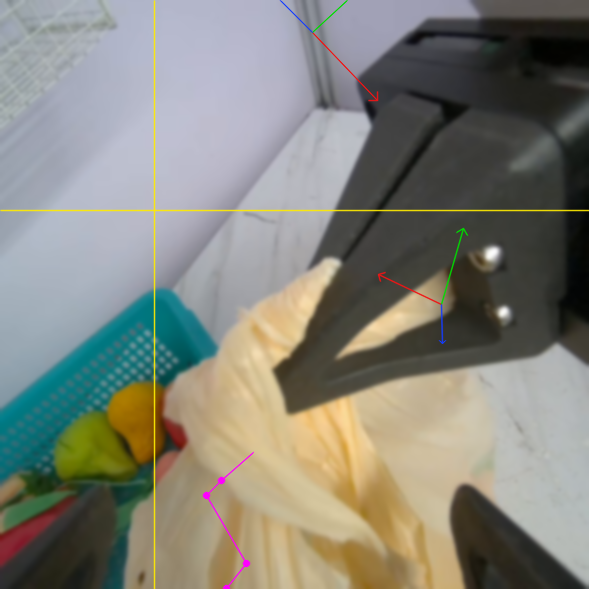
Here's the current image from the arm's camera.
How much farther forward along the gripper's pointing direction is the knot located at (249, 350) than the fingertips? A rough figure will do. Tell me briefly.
10 millimeters along the approach axis.
